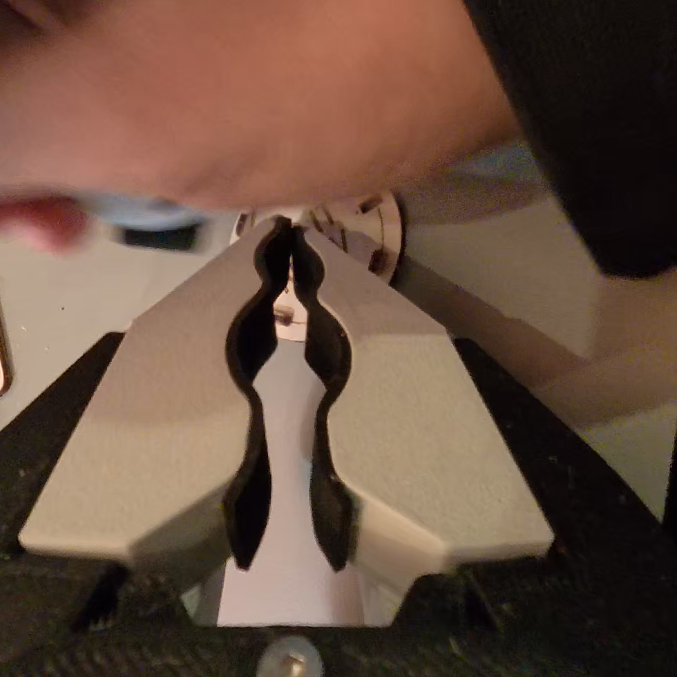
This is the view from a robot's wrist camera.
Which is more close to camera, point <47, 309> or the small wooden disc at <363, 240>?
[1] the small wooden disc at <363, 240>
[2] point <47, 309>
1
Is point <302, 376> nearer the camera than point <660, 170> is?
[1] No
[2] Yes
1
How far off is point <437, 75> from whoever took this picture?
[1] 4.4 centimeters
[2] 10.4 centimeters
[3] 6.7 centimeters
3
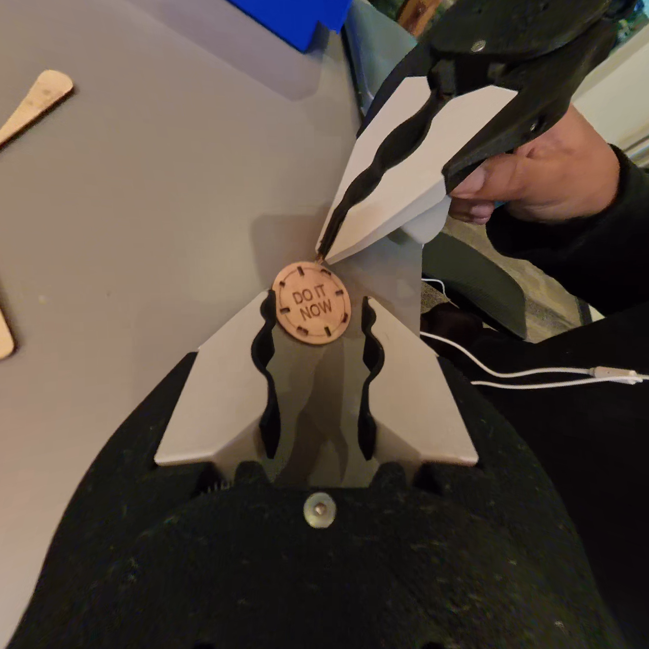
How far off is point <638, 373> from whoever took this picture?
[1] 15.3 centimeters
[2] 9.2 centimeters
1
